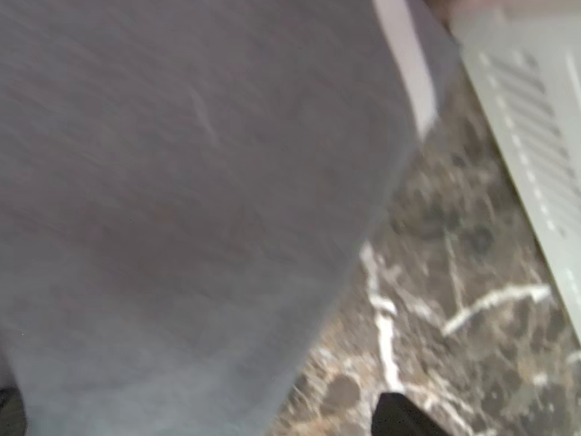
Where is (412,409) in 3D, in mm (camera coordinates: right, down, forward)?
(27, 42, 100)

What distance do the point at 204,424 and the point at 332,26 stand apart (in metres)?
0.117

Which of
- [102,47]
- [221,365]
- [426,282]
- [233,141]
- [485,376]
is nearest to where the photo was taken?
[102,47]

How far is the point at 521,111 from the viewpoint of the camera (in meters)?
0.113

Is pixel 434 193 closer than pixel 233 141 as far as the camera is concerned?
No

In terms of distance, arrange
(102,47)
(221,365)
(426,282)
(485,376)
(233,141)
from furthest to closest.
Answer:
(485,376) → (426,282) → (221,365) → (233,141) → (102,47)

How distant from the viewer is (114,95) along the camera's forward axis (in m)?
0.079

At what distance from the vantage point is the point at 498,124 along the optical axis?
12.3cm

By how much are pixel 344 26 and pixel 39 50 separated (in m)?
0.073

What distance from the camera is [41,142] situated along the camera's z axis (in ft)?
0.248

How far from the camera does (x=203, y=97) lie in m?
0.088

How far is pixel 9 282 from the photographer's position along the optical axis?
0.272 feet

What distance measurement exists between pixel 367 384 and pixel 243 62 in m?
0.111

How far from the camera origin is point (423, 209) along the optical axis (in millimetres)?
127

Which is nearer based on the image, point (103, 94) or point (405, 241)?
point (103, 94)

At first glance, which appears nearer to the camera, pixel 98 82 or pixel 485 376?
pixel 98 82

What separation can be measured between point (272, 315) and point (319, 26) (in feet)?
0.251

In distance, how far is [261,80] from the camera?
93 millimetres

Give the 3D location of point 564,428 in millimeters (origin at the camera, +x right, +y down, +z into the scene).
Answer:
(112, 83, 197)

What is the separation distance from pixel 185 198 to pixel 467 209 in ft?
0.291

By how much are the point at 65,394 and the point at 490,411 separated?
161 mm

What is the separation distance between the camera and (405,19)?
0.338 ft

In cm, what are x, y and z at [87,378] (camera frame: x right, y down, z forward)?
(-5.9, 4.4, 10.0)
